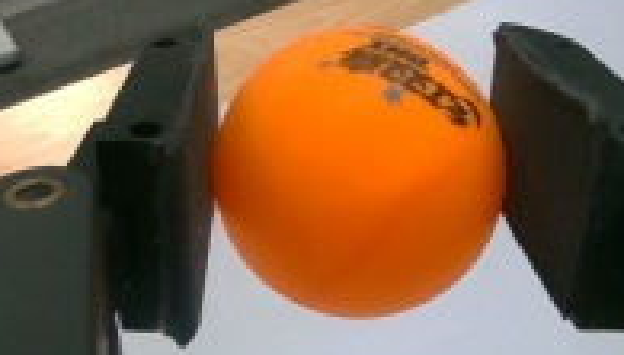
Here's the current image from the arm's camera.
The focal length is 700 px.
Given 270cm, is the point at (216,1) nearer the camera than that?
Yes
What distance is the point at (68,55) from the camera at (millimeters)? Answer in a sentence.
From where the picture was taken, the point at (68,55) is about 1584mm away.
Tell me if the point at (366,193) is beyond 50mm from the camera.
Yes
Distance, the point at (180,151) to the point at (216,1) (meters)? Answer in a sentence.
In the real scene, the point at (180,151) and the point at (216,1) are separated by 1.767m, point to point.
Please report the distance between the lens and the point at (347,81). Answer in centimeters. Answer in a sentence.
The distance between the lens and the point at (347,81) is 9.8cm.
